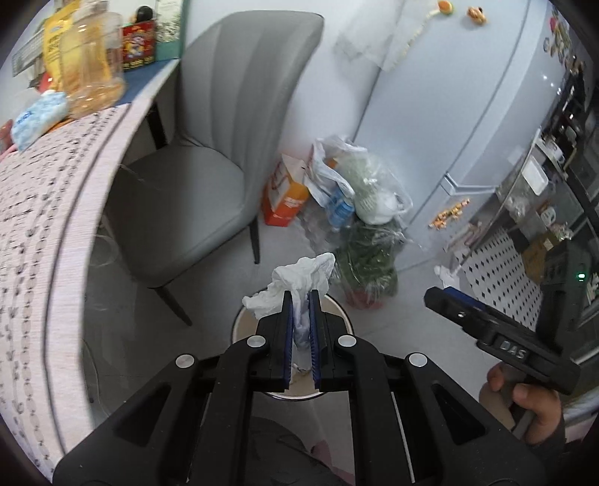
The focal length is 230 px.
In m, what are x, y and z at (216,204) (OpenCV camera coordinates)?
(-0.203, -0.087, 0.535)

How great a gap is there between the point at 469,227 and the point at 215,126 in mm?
1383

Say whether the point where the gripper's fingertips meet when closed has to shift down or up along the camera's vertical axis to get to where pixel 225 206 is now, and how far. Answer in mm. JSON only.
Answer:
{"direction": "up", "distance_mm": 114}

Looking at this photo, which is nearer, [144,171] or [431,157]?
[144,171]

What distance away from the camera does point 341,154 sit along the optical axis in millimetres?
813

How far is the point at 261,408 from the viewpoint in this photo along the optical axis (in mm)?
636

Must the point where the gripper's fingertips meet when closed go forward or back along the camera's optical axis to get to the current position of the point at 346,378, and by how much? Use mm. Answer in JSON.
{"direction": "back", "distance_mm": 64}

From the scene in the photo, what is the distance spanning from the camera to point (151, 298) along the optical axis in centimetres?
76.2

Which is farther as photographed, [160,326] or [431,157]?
[160,326]

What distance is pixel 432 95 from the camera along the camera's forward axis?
1.738ft

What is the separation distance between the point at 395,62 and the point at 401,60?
66mm

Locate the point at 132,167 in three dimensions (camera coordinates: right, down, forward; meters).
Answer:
(-0.519, -0.225, 0.552)

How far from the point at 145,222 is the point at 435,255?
1355 mm

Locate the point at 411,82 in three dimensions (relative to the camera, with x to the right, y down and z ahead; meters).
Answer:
(0.386, -0.539, 0.581)

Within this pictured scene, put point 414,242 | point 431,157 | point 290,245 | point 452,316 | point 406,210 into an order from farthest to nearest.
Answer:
point 290,245
point 414,242
point 406,210
point 431,157
point 452,316

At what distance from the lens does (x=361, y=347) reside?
0.245ft

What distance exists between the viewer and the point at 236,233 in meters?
0.56

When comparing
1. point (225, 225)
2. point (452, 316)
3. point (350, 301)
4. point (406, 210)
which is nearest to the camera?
point (452, 316)

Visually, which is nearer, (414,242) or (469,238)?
(414,242)

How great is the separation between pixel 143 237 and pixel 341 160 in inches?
27.00

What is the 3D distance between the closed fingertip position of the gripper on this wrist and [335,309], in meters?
0.36

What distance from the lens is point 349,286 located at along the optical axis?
0.86m

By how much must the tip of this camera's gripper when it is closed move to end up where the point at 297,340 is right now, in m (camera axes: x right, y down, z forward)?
(-0.001, 0.019, -0.015)

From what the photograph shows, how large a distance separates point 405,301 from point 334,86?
3.309 feet

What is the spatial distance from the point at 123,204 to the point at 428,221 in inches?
36.95

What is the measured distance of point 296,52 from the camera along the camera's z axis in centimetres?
31.3

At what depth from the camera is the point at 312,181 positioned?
34.89 inches
